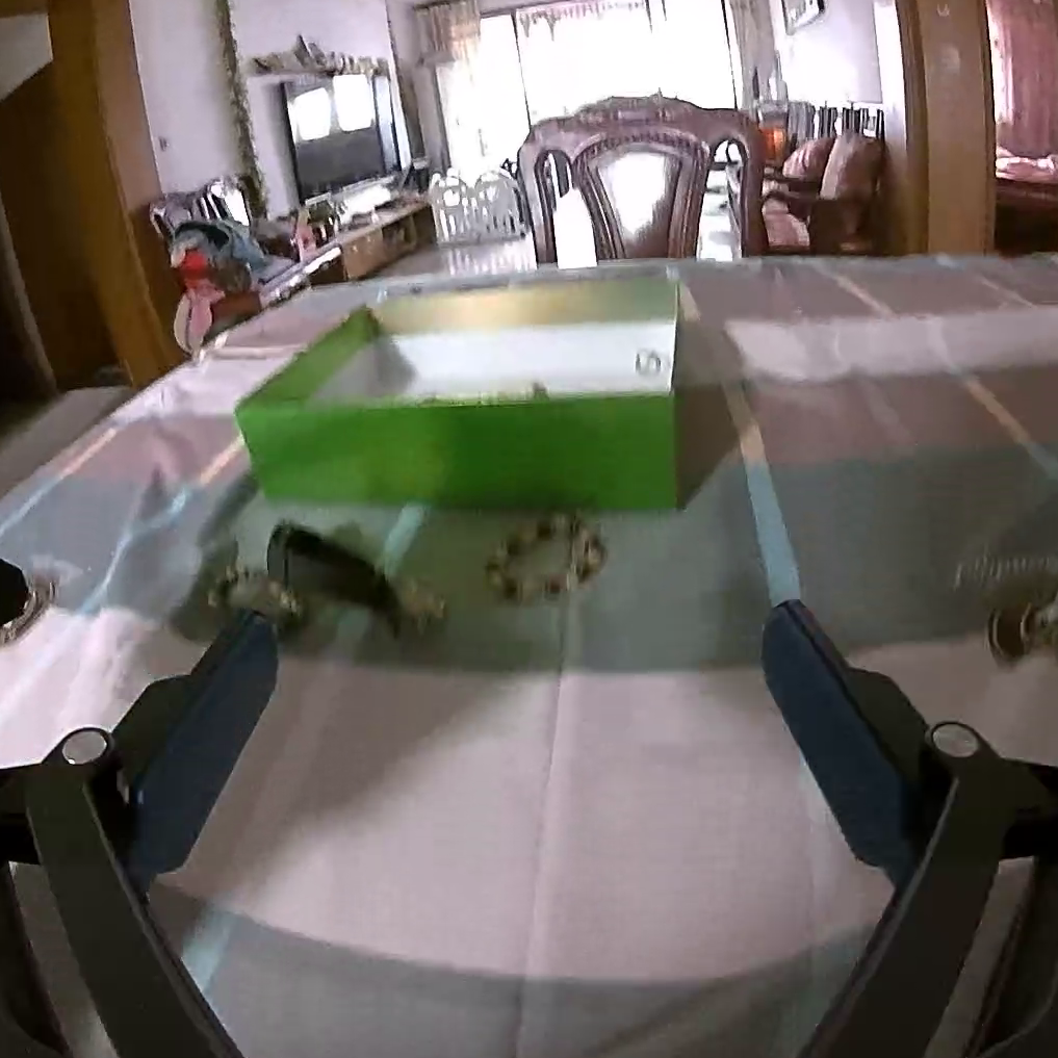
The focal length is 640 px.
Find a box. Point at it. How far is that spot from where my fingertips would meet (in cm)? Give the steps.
Where the fingertips would meet: pixel (528, 611), depth ≈ 12.9 cm
Box: pixel (575, 357), depth ≈ 52.0 cm
Ahead = object depth − fingertip depth = 52.0 − 12.9 = 39.1 cm
Right of the fingertips ≈ 4.1 cm
Down from the fingertips ≈ -10.0 cm
Total distance = √(ahead² + right² + down²) = √(39.1² + 4.1² + (-10.0)²) = 40.6 cm
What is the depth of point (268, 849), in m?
0.191
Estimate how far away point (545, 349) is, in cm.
52.5
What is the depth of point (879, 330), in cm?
50.7
